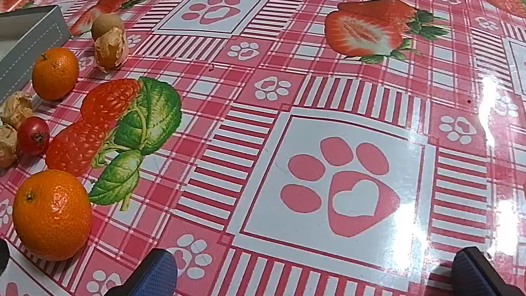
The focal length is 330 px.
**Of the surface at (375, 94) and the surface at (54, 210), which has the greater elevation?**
The surface at (54, 210)

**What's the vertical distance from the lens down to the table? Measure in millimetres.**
114 mm

